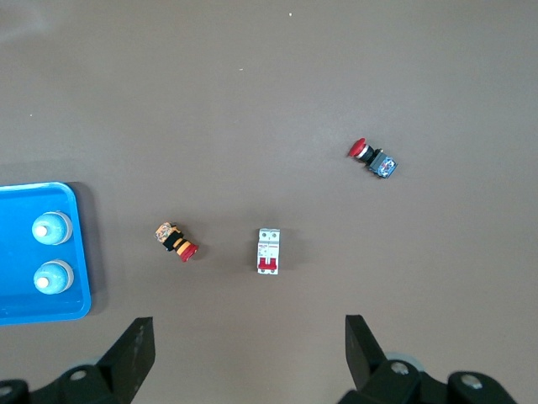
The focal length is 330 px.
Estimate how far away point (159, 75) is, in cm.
58.9
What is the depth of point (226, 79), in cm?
58.5
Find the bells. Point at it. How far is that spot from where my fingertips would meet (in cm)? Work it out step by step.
Where the fingertips would meet: at (249, 321), depth ≈ 16.4 cm
Bells: at (52, 228), depth ≈ 58.8 cm
Forward = object depth - fingertip depth = 58.8 - 16.4 = 42.4 cm
Right of the fingertips ≈ -38.8 cm
Down from the fingertips ≈ -1.4 cm
Distance = √(forward² + right² + down²) = √(42.4² + (-38.8)² + (-1.4)²) = 57.5 cm
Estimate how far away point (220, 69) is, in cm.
58.3
